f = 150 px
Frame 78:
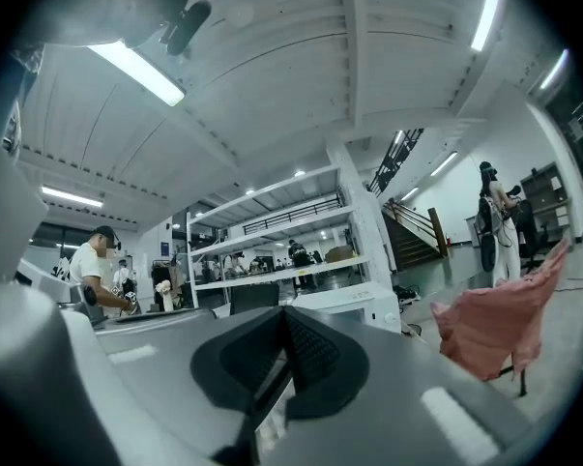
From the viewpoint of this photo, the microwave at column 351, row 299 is 54 centimeters away.
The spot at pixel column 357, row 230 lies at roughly 153 centimeters from the camera.
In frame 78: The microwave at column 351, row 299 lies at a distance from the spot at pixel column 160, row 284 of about 137 centimeters.
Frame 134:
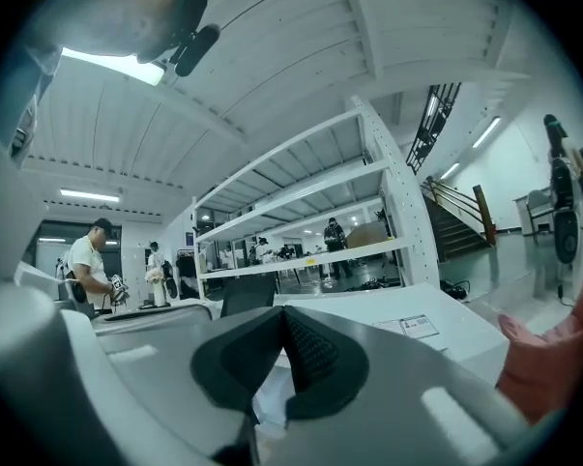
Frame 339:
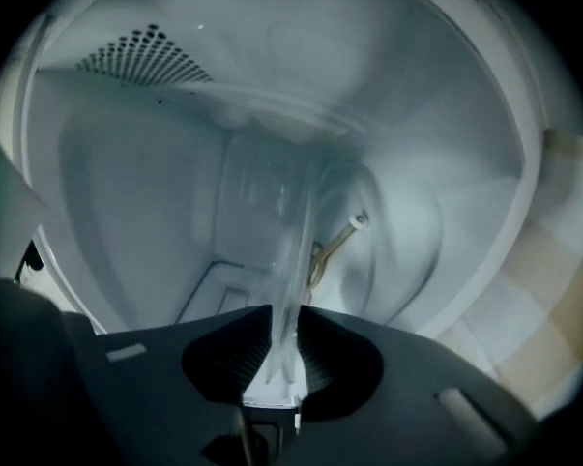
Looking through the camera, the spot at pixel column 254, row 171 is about 25 centimeters away.
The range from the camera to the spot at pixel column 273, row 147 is 23 centimeters.
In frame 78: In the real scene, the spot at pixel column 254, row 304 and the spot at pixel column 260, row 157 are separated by 215 centimeters, point to point.
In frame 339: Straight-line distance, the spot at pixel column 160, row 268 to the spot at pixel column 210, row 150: 19 centimeters.
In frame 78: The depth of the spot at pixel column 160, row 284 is 91 centimeters.
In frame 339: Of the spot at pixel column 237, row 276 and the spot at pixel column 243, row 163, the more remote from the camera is the spot at pixel column 237, row 276.
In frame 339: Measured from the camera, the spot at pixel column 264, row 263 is 35 centimeters away.
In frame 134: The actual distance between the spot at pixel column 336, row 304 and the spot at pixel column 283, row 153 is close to 113 centimeters.
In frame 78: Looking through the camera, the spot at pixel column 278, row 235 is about 167 centimeters away.
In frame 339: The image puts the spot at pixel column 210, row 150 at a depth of 20 centimeters.
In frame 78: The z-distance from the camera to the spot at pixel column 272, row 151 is 216 centimeters.
